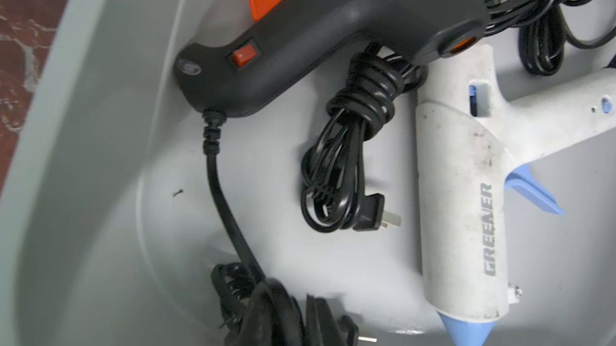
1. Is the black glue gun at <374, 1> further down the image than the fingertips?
no
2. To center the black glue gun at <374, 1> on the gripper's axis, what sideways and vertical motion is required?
3.8cm to the right; 7.4cm up
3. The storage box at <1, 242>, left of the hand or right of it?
left
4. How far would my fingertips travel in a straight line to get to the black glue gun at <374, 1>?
~12.0cm
